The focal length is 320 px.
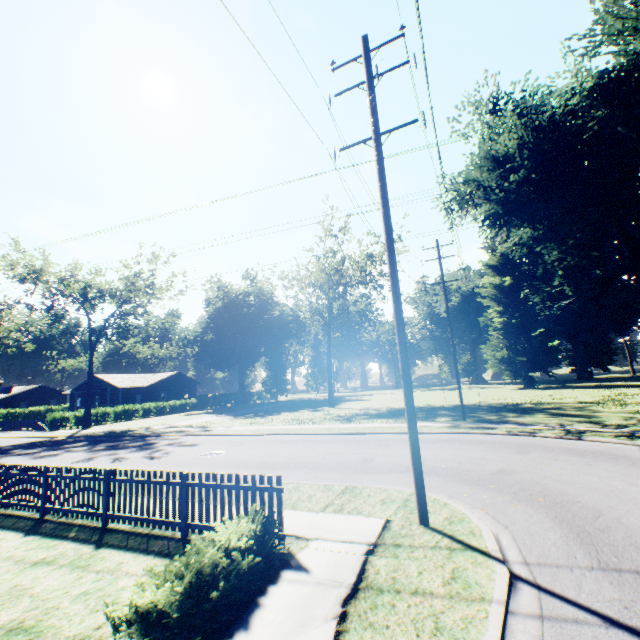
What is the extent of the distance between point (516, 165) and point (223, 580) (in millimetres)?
36893

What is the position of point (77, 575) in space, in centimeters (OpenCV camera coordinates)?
(-428, 451, 565)

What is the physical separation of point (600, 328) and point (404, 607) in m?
69.2

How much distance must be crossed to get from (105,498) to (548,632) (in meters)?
8.92

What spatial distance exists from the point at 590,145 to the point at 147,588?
41524 mm

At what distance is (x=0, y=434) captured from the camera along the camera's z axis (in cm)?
3369

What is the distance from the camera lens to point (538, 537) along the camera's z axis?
18.8 feet

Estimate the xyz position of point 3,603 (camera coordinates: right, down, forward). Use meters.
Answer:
(-4.95, 4.43, 5.00)

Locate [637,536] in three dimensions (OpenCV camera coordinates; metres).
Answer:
(5.47, 3.73, 5.52)

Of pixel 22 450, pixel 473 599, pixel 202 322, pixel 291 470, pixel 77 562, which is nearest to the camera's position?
pixel 473 599

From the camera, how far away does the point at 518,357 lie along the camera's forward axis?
4506cm

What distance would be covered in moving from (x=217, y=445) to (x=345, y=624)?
15.4 meters

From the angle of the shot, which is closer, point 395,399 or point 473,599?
point 473,599

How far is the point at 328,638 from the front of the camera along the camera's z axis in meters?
3.72

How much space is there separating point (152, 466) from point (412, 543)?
12.3 meters

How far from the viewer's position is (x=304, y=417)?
29016mm

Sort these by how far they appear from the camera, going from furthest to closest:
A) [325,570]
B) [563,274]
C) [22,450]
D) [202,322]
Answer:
1. [202,322]
2. [563,274]
3. [22,450]
4. [325,570]

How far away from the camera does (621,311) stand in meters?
47.4

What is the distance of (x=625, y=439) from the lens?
469 inches

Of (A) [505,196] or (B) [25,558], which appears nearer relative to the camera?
(B) [25,558]

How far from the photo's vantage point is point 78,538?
7.16 meters

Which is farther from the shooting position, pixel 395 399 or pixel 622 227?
pixel 395 399

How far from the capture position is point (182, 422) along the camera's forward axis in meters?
32.9
